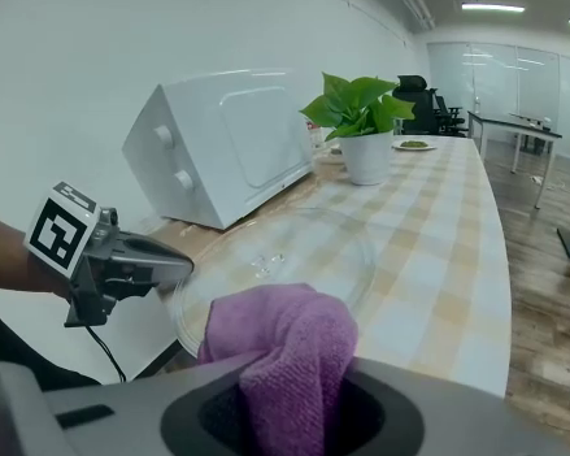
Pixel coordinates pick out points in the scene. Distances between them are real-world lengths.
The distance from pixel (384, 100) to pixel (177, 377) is 382 mm.
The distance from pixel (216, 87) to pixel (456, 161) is 539 mm.
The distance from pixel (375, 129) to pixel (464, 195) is 185 mm.
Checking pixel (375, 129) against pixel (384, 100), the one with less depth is pixel (384, 100).
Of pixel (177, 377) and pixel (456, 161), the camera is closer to pixel (177, 377).
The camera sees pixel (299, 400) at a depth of 60 mm.
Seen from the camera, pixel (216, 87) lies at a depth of 270 mm.
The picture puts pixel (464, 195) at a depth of 254 mm.
